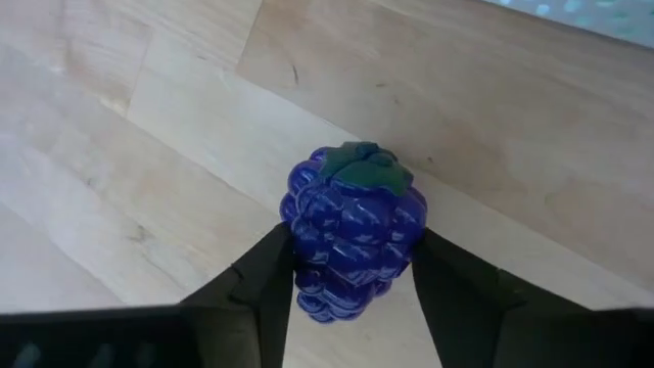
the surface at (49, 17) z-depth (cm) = 15.6
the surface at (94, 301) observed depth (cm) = 16.8
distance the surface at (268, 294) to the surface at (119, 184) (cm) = 12.4
